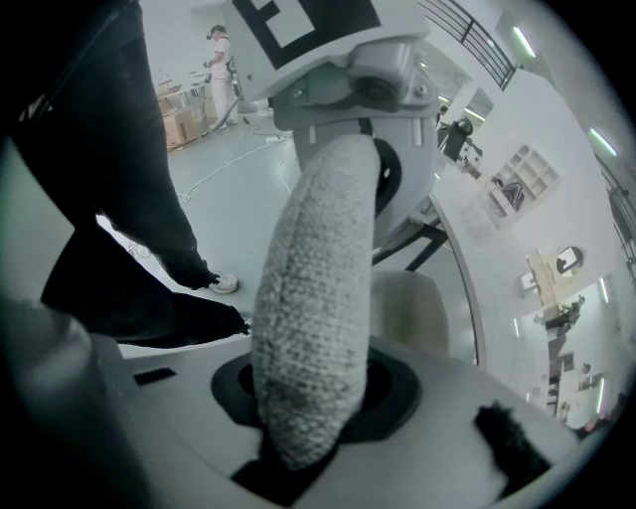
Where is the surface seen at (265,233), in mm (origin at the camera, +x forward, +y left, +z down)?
(1049, 405, -160)

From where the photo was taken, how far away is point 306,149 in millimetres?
84

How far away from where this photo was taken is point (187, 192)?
104.4cm

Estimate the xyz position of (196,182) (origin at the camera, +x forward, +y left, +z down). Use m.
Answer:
(1.121, 1.225, -0.713)

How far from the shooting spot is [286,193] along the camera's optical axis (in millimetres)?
1263

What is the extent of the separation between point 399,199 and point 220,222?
1.265 meters

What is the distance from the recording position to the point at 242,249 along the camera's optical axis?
96.3cm

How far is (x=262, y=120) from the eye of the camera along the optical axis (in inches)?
81.35

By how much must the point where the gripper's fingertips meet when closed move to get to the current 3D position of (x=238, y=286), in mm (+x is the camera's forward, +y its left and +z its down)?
(748, 507, 148)

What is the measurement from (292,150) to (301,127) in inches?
80.43

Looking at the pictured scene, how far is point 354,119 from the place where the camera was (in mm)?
67

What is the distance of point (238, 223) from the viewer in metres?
1.041

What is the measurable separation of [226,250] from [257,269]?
0.924 ft

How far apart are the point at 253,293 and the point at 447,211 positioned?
964mm

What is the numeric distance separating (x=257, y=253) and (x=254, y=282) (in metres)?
0.209

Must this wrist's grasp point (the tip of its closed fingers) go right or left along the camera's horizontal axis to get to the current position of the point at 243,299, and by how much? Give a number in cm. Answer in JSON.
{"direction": "left", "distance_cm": 46.5}

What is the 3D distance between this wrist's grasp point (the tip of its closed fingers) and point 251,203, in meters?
1.285

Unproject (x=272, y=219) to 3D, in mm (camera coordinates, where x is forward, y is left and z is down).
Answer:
(1112, 376, -278)

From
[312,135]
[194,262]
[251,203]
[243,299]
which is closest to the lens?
[312,135]

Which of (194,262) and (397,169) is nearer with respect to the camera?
(397,169)

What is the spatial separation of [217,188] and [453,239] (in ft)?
5.311

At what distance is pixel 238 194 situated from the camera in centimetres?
116.7

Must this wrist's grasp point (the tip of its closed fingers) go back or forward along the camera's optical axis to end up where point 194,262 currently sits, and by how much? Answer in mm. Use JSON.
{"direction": "forward", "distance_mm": 422}

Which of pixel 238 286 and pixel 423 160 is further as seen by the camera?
pixel 238 286

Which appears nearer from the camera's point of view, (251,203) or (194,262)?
(194,262)

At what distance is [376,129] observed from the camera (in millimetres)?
63

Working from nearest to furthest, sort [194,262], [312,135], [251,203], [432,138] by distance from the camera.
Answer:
1. [432,138]
2. [312,135]
3. [194,262]
4. [251,203]
